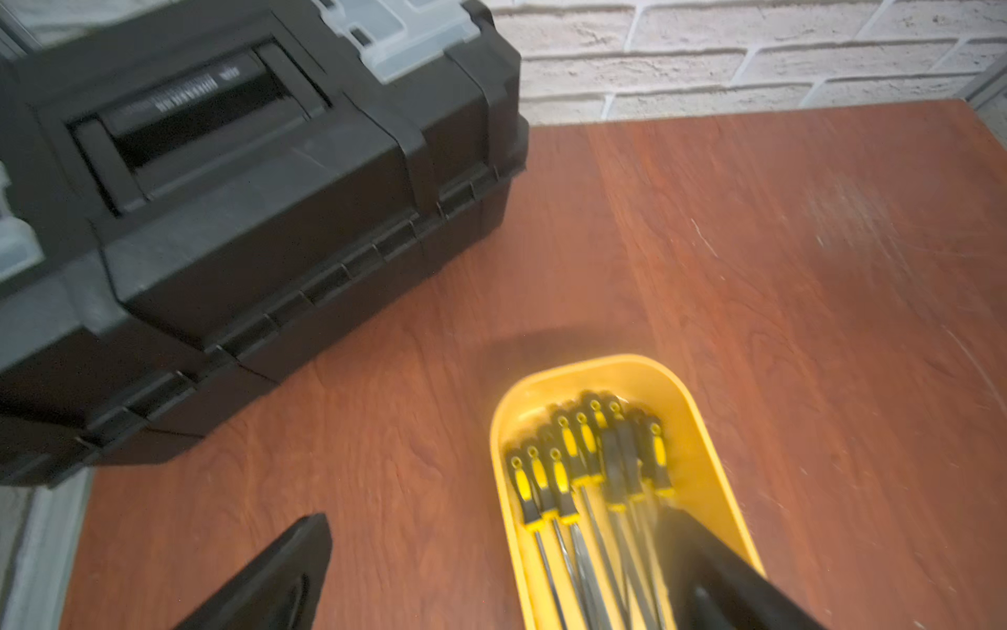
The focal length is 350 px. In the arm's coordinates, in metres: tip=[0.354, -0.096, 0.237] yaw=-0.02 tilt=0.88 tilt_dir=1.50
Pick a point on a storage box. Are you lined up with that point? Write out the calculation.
Storage box: at (253, 167)
Spot straight below the gripper: (481, 497)
Offset right in the image ≈ -0.137 m
Offset up in the image ≈ 0.167 m
Image right, in the arm's axes = (cos(yaw), sin(yaw)) = (cos(-0.02), sin(-0.02)) = (1.000, -0.020)
Image up, in the arm's axes = (-sin(yaw), cos(yaw)) = (0.020, 1.000)
Move = offset right × image right + offset up × image up = -0.137 × (1.000, -0.020) + 0.167 × (0.020, 1.000) = (-0.134, 0.170) m
Target = tip + move = (0.354, -0.096) + (-0.134, 0.170) = (0.220, 0.074) m
Distance to move = √((-0.134)² + 0.170²) = 0.216 m
Lined up (within 0.02 m)? 0.216 ≥ 0.02, so no
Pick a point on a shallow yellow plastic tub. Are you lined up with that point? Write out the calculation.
Shallow yellow plastic tub: at (634, 377)
Spot straight below the gripper: (481, 497)
Offset right in the image ≈ 0.136 m
Offset up in the image ≈ 0.091 m
Image right, in the arm's axes = (cos(yaw), sin(yaw)) = (cos(-0.02), sin(-0.02)) = (1.000, -0.020)
Image up, in the arm's axes = (-sin(yaw), cos(yaw)) = (0.020, 1.000)
Move = offset right × image right + offset up × image up = 0.136 × (1.000, -0.020) + 0.091 × (0.020, 1.000) = (0.138, 0.088) m
Target = tip + move = (0.354, -0.096) + (0.138, 0.088) = (0.492, -0.008) m
Distance to move = √(0.138² + 0.088²) = 0.164 m
Lined up (within 0.02 m)? 0.164 ≥ 0.02, so no
